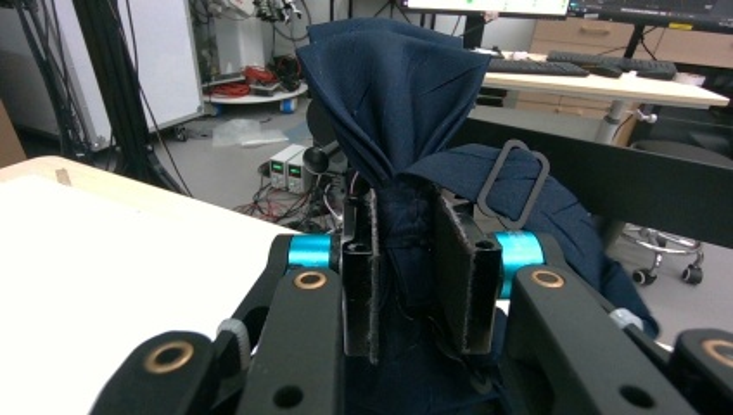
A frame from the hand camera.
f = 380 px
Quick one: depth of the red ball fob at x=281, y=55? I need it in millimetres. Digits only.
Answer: No red ball fob in this image.
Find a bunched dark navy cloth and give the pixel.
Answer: x=389, y=95
